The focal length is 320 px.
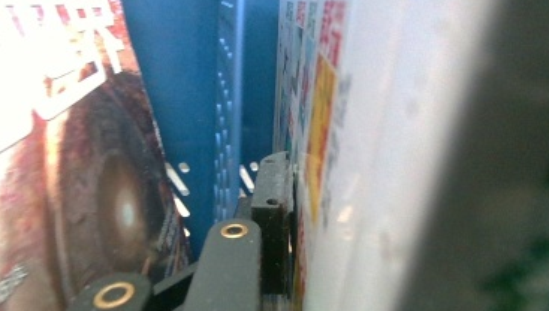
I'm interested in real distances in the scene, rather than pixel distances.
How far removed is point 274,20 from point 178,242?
0.487 feet

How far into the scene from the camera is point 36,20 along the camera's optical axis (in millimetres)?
96

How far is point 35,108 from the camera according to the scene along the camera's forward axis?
0.087 metres

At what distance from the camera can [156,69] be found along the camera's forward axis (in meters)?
0.192

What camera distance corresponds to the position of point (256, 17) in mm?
192

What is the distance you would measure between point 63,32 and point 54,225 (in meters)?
0.064

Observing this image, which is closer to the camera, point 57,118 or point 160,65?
point 57,118

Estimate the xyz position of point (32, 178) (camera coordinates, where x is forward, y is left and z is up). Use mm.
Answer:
(82, 60, -6)

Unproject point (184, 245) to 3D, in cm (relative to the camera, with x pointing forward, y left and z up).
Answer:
(21.7, 6.0, -6.0)

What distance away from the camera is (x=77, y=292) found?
94 mm

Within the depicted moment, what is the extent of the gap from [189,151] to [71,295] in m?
0.135

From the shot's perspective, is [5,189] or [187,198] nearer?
[5,189]

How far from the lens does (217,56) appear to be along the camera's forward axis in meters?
0.185

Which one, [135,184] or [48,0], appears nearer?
[48,0]

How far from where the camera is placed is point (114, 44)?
15.0 centimetres

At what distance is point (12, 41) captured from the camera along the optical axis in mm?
84

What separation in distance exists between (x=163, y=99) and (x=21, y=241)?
5.37 inches

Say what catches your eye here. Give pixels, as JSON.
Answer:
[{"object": "magazine cover", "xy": [359, 177]}]
